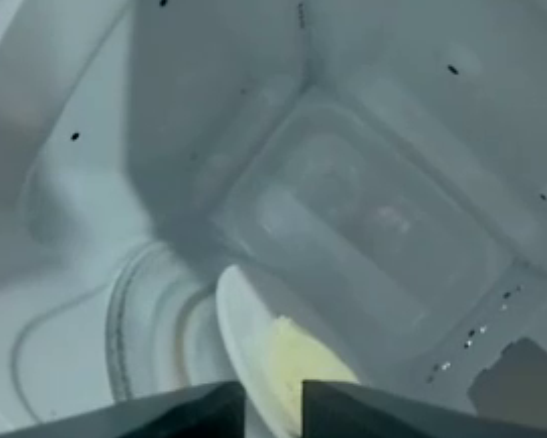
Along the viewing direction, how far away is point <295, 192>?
Approx. 28.9cm.
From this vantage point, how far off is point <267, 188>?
Approx. 29.0cm.
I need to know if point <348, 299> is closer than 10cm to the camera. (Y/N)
N.
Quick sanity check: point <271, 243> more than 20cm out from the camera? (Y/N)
Y.
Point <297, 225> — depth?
Approx. 29.4cm.
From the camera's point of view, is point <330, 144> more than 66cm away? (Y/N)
N.
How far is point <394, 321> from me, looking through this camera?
Approx. 29.7cm.
